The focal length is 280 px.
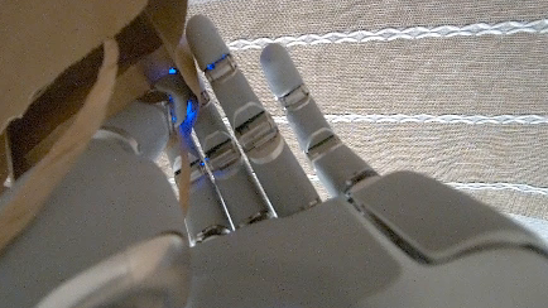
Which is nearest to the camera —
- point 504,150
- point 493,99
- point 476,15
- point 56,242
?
point 56,242

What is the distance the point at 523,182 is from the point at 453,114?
0.156 m

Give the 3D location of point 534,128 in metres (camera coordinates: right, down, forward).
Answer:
(0.325, -0.032, 0.430)

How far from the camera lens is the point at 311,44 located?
1.222ft

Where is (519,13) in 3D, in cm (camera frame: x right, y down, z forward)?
(25.6, -13.9, 35.3)

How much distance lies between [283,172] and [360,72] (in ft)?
1.054

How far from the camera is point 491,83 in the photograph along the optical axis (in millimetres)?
398

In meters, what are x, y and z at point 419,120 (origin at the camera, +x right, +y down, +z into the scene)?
(0.193, -0.043, 0.430)

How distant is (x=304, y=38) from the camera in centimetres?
36.8

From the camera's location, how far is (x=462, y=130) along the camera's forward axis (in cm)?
43.6

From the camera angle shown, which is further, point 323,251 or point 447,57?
point 447,57

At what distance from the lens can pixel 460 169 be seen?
473mm

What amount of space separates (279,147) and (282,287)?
0.192 feet

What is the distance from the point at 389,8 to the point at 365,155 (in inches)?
7.74

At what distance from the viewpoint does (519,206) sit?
0.507m

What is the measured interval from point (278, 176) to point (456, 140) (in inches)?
16.45

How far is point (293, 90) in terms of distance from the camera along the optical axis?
13.3 cm

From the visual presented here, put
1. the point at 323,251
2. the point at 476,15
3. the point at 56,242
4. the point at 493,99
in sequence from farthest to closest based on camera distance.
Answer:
1. the point at 493,99
2. the point at 476,15
3. the point at 323,251
4. the point at 56,242

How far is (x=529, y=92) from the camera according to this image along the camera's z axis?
0.404 metres

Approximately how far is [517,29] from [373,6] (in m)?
0.154

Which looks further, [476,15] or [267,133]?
[476,15]

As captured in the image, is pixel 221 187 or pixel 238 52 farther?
pixel 238 52

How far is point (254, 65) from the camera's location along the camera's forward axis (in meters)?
0.386
